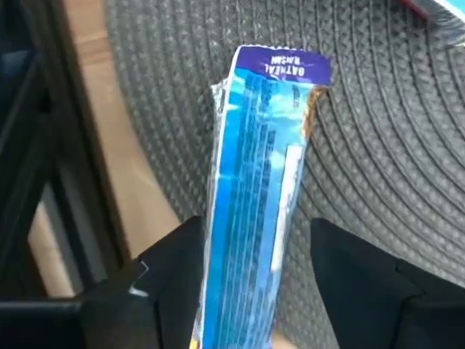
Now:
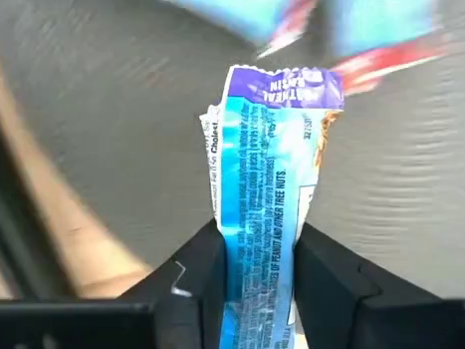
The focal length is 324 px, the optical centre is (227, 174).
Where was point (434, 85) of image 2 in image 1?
out of view
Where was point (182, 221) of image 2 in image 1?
hidden
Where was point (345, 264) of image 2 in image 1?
on the gripper
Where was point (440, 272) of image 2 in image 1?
out of view
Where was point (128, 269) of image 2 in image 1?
hidden
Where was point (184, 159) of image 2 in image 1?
hidden
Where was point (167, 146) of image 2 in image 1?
hidden
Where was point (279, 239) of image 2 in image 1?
moved
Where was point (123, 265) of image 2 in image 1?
hidden
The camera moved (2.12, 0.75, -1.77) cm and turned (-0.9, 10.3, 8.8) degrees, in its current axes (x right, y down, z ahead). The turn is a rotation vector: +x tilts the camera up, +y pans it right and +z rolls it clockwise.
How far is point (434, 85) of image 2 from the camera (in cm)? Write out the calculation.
Same point in image 1: out of view, so can't triangulate
Depth by eye ≈ 13.8 cm
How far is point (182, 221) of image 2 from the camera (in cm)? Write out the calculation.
Same point in image 1: hidden, so can't triangulate
Depth by eye ≈ 15.6 cm
